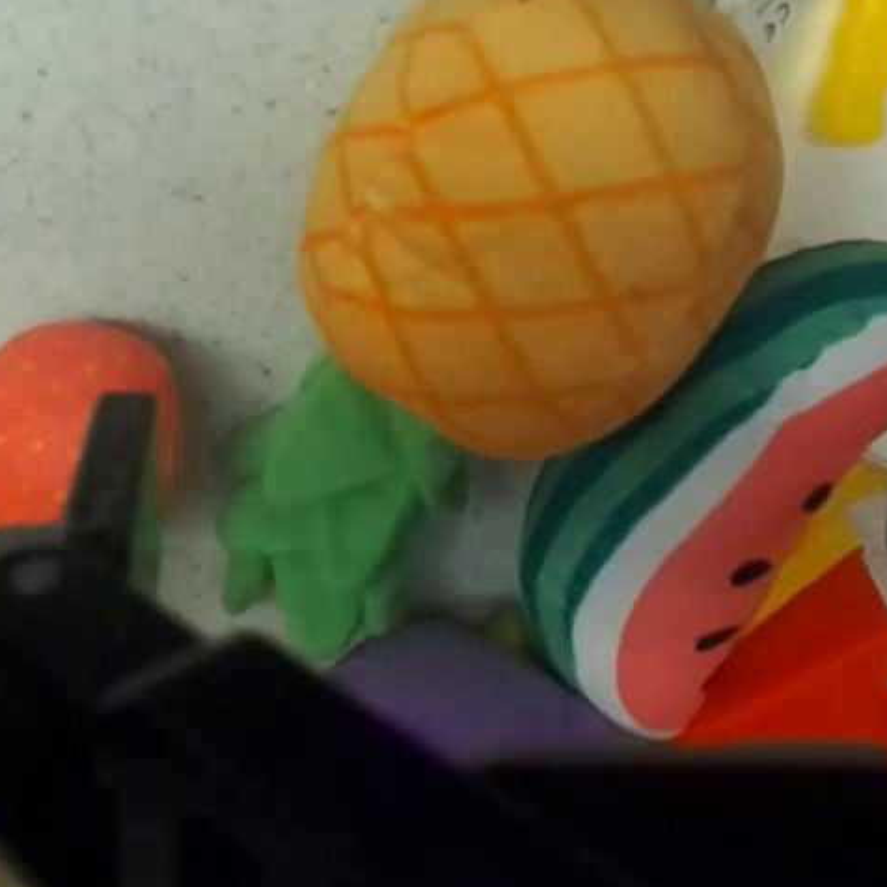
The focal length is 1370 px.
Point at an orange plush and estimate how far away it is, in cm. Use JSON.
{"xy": [548, 179], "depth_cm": 22.5}
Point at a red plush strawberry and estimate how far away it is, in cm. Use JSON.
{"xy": [10, 436], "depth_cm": 28.5}
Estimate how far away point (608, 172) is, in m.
0.223
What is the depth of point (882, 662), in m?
0.314
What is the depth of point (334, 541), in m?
0.307
